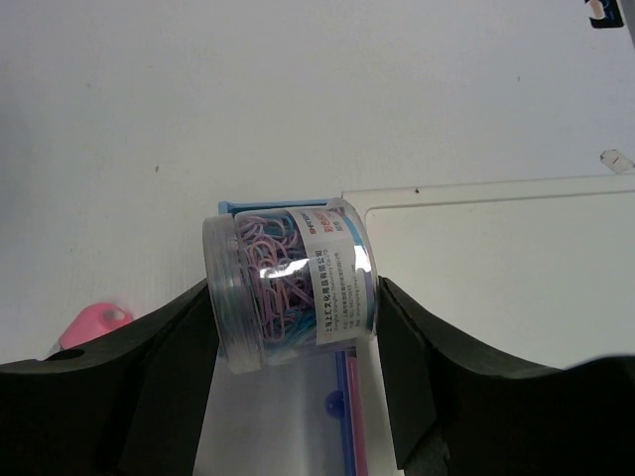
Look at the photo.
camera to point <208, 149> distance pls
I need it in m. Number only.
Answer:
0.371
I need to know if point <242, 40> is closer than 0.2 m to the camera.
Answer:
No
